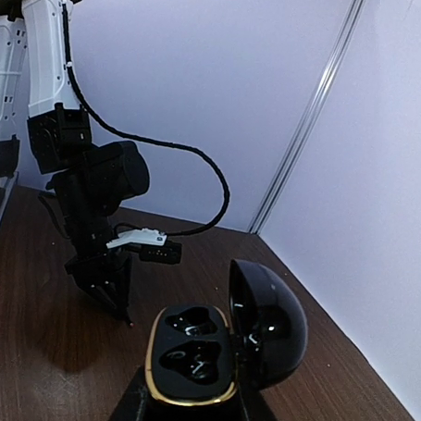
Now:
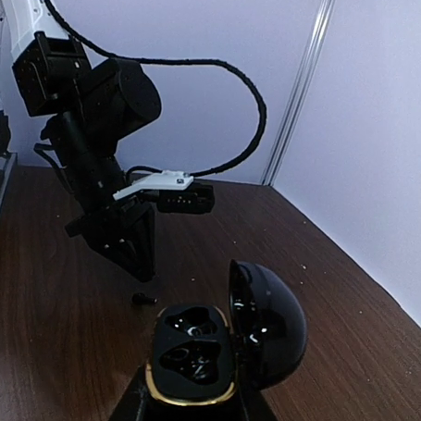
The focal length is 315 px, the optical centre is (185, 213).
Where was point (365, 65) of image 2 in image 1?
[363, 129]
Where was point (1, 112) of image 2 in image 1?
[14, 136]
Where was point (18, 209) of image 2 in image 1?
[16, 231]
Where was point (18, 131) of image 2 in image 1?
[22, 152]
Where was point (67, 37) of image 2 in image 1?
moved
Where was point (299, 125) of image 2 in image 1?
[292, 179]
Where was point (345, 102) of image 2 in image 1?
[339, 163]
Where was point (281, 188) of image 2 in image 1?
[267, 237]
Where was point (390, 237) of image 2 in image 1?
[366, 297]
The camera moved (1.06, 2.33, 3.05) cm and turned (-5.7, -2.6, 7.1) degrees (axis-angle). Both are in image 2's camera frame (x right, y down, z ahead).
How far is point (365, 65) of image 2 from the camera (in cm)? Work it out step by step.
Match in image 1: (363, 129)
Lens distortion: too large to triangulate
Depth: about 62.4 cm
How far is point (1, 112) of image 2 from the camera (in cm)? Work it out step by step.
Match in image 1: (14, 136)
Lens distortion: too large to triangulate
Depth: about 40.8 cm
